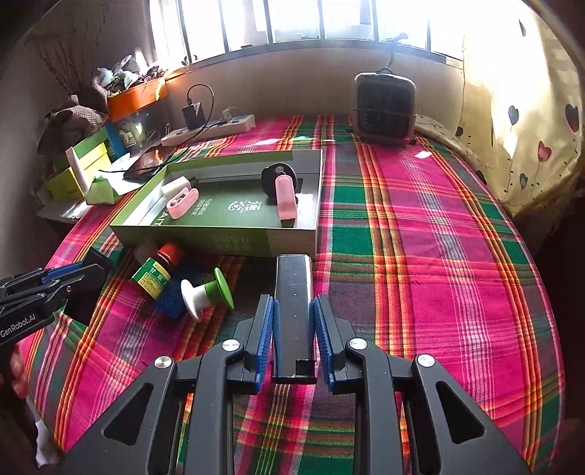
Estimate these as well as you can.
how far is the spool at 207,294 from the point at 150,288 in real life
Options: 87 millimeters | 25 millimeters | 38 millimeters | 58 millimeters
58 millimeters

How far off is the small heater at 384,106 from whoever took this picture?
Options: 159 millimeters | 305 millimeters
305 millimeters

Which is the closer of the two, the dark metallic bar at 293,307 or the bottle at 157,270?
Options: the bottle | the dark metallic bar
the dark metallic bar

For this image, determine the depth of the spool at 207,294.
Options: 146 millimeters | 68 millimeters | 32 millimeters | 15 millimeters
146 millimeters

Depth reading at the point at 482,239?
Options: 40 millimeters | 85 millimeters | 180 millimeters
180 millimeters

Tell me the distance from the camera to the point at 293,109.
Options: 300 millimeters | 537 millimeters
537 millimeters

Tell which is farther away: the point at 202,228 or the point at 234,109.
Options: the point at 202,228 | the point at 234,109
the point at 234,109

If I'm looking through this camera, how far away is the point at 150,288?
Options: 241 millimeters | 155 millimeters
155 millimeters

